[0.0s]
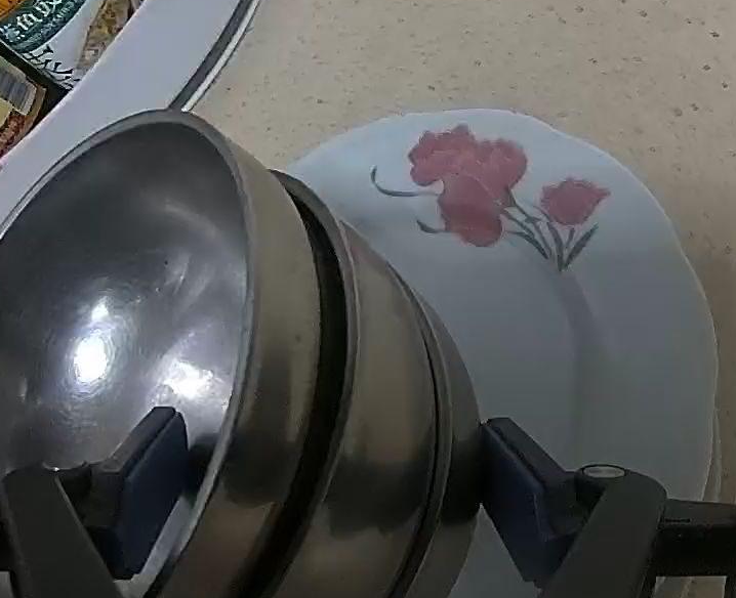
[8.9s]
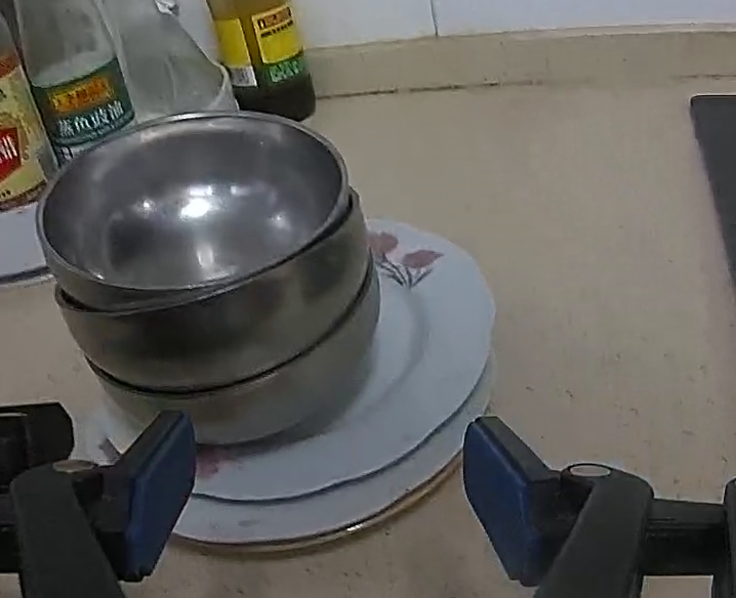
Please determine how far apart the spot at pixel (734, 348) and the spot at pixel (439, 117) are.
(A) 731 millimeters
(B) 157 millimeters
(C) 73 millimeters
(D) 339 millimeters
(D) 339 millimeters

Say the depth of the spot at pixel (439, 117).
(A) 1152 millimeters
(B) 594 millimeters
(B) 594 millimeters

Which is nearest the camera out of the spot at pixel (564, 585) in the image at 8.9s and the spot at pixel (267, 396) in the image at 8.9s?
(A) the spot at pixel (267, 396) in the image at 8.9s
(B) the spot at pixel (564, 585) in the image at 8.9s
(B) the spot at pixel (564, 585) in the image at 8.9s

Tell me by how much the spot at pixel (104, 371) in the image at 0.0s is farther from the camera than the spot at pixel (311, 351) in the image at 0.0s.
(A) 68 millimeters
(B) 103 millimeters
(A) 68 millimeters

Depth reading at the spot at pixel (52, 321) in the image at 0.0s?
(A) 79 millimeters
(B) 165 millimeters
(B) 165 millimeters

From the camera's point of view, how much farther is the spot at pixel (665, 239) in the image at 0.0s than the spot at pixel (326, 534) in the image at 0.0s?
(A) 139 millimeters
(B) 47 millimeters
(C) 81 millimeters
(C) 81 millimeters

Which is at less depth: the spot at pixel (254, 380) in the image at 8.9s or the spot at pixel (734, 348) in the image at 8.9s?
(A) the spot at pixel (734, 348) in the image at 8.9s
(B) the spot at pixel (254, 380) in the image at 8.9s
(B) the spot at pixel (254, 380) in the image at 8.9s

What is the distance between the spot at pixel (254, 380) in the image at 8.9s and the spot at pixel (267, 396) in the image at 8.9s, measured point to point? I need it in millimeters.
9 millimeters.

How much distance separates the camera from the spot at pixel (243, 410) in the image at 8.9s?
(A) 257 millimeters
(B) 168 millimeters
(A) 257 millimeters

